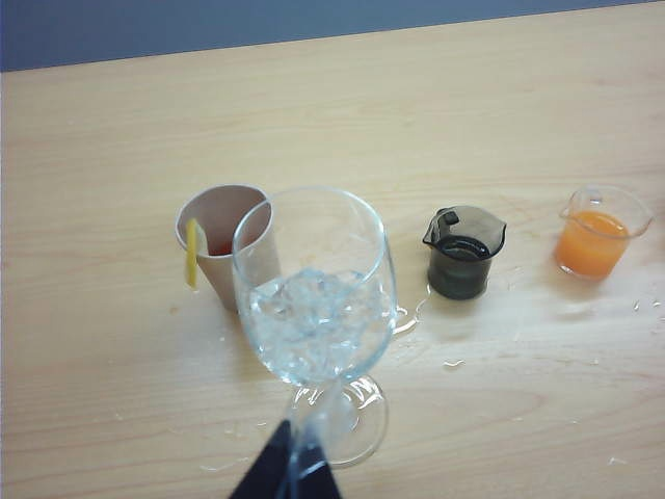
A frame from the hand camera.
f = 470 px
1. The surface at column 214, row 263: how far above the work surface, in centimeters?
8.6
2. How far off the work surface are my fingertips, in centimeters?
25.1
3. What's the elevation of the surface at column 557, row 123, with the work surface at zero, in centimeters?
0.0
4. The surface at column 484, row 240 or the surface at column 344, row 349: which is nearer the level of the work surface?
surface at column 484, row 240
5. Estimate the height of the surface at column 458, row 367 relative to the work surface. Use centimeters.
0.0
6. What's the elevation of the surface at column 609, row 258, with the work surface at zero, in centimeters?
2.8
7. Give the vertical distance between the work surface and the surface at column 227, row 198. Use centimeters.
8.3
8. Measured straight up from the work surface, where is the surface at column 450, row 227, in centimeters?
4.2
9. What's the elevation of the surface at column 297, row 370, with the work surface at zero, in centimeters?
14.6
